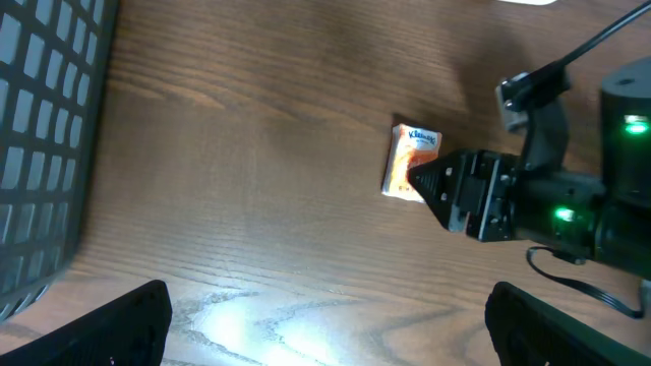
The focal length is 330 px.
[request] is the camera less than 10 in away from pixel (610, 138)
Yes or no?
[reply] Yes
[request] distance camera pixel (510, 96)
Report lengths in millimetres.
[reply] 257 mm
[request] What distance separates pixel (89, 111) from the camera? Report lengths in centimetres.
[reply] 30.0 cm
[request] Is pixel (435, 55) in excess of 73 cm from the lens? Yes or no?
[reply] No
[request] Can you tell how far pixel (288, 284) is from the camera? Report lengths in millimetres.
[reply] 341 mm
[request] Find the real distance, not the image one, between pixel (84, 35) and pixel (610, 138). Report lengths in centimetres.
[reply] 36.9 cm
